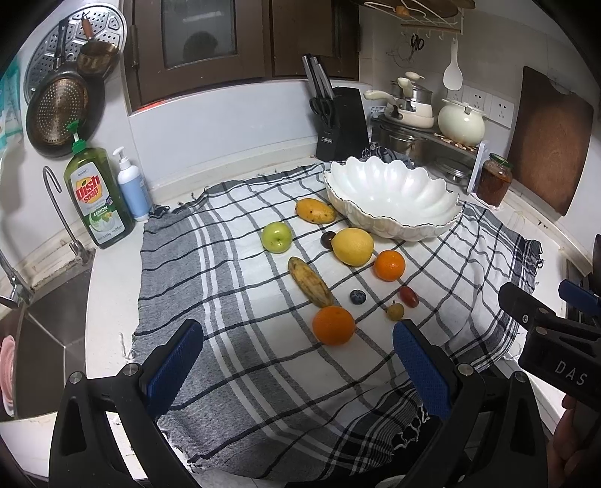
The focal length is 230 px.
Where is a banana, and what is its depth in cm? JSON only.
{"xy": [310, 280], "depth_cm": 29.5}
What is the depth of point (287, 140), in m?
0.640
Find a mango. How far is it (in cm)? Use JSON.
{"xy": [314, 211], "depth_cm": 40.5}
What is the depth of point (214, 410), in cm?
19.4
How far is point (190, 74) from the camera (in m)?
0.399
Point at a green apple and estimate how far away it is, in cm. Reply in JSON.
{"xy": [277, 237], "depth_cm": 34.6}
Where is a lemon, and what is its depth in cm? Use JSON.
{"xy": [352, 246], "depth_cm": 31.6}
